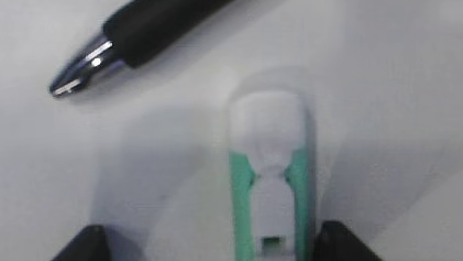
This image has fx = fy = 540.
Estimate how far the teal utility knife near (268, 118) sits to the left or right of the gripper tips. Roughly is fine. 12 mm right.
For the gripper to line up with the teal utility knife, what vertical move in the gripper frame is needed? Roughly is fine. 30 mm up.
